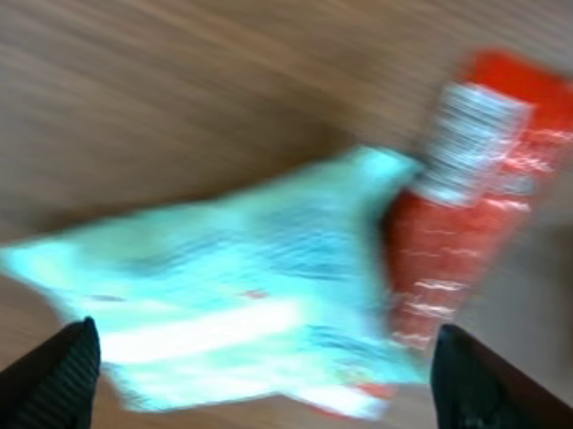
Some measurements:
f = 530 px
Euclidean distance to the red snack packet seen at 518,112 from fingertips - 10cm
